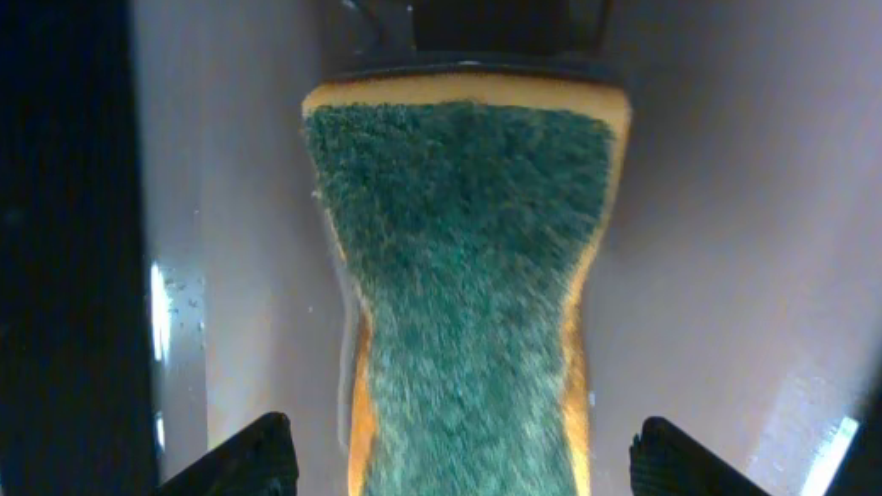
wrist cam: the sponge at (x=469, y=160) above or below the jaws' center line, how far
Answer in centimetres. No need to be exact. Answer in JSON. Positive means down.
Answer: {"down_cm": -5}
